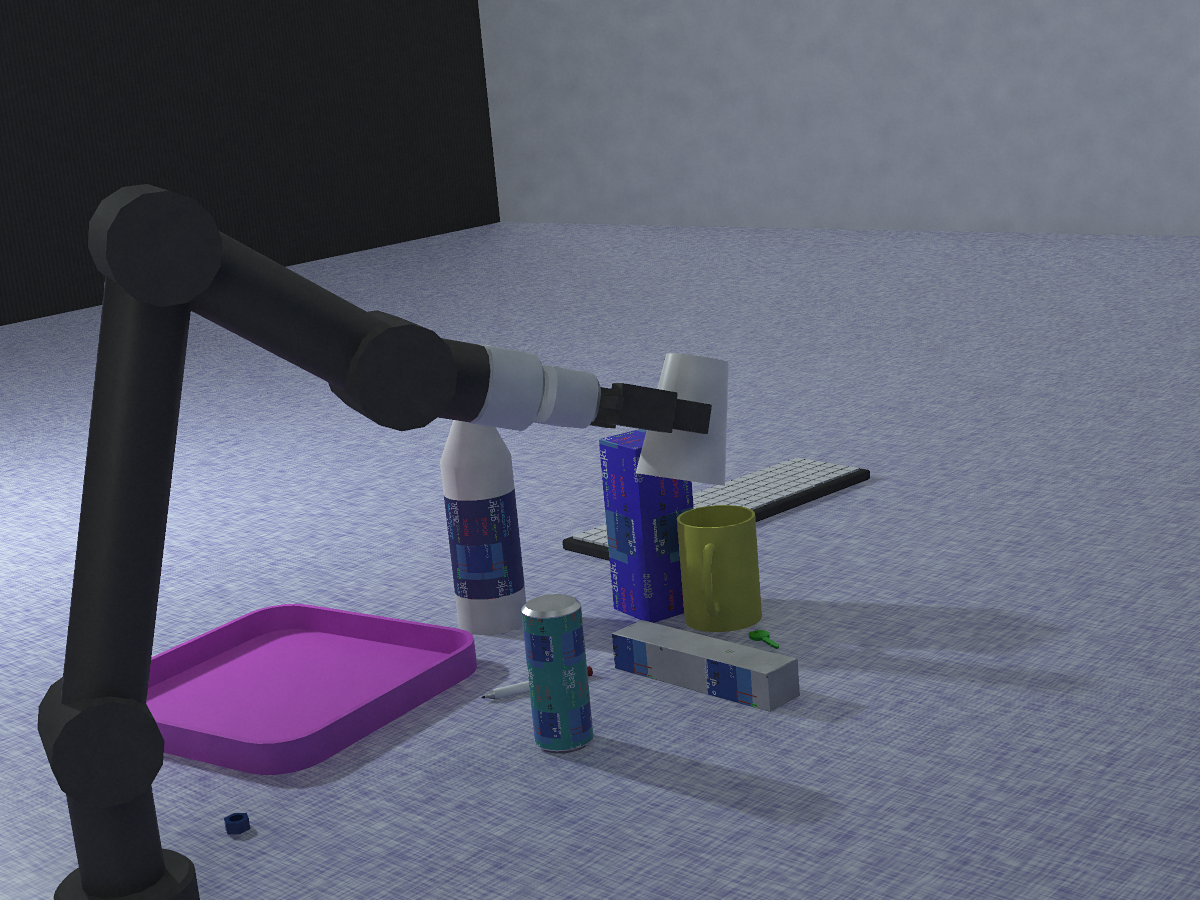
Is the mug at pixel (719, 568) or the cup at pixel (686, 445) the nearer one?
The cup.

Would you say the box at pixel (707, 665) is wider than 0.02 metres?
Yes.

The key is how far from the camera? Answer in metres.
1.8 metres.

